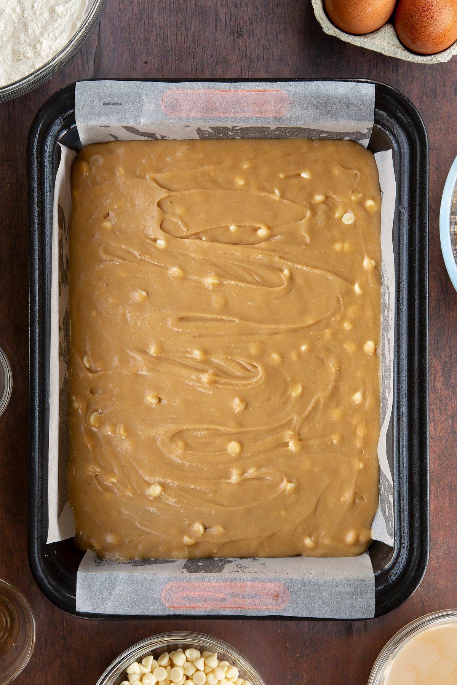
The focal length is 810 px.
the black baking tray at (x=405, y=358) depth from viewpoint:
52 cm
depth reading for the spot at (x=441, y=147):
56 cm
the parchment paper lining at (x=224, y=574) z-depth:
52 cm
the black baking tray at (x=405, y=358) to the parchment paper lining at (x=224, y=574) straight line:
18 cm
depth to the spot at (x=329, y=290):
53 cm
